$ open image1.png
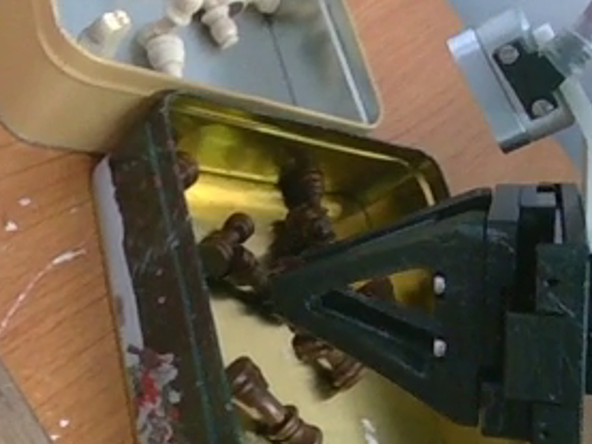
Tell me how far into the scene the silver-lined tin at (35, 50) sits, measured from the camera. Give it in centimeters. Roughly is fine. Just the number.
30
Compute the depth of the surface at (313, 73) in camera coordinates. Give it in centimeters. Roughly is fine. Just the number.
46
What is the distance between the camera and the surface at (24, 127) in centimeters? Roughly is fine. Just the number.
32
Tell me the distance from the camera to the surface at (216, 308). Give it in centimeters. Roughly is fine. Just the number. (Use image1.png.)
36
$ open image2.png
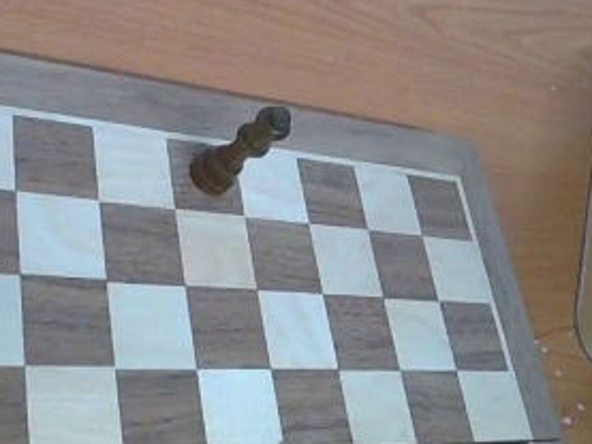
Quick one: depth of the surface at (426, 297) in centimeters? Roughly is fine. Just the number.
37
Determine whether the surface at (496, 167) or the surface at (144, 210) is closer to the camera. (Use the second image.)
surface at (144, 210)
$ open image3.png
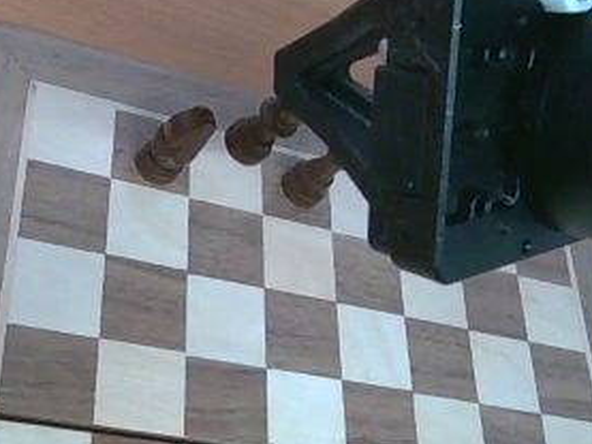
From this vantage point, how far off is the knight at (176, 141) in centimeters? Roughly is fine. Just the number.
28
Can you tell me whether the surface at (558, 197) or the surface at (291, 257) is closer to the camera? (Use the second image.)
surface at (291, 257)
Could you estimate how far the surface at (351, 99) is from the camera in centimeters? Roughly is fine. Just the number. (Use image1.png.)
43
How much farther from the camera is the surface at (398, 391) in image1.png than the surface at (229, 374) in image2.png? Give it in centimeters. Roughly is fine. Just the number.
12
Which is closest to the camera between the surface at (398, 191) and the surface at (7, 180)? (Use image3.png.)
surface at (398, 191)
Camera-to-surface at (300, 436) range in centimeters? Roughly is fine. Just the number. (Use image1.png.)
34
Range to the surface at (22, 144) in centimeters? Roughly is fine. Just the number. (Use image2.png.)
28
